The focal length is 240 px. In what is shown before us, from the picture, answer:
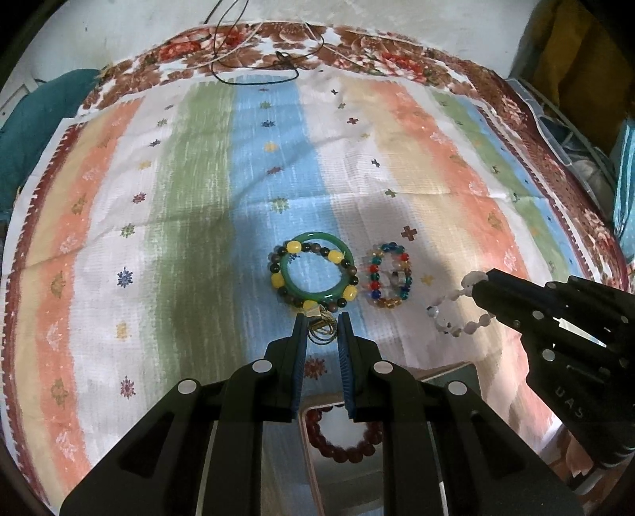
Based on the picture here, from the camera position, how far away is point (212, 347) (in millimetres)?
192

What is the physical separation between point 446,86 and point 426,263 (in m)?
0.703

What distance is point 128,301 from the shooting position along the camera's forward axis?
0.191m

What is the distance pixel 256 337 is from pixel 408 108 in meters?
0.533

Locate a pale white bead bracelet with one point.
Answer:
(457,314)

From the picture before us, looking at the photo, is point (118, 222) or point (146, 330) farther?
point (118, 222)

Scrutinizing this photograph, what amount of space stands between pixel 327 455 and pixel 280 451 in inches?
1.59

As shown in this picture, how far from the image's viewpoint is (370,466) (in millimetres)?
161

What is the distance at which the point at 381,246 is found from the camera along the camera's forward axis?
0.264m

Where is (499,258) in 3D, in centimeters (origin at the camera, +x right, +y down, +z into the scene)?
(26.5, -0.4, 29.4)

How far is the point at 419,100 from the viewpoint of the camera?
1.554 ft

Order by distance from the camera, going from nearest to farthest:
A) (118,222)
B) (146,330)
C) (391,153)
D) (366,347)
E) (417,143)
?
1. (366,347)
2. (146,330)
3. (118,222)
4. (391,153)
5. (417,143)

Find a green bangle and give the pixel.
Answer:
(314, 270)

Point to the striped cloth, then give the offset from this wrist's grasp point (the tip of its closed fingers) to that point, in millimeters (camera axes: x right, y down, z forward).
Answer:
(191, 206), offset (-153, -99, 122)

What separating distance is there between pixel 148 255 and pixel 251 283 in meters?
0.124

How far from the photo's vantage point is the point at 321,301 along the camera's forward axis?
22.9cm

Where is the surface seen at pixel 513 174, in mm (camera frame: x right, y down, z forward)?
(467, -214, 428)

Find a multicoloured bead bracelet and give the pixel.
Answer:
(387, 276)

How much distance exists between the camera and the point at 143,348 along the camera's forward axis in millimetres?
176

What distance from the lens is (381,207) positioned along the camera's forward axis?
0.942 ft

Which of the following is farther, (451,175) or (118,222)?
(451,175)
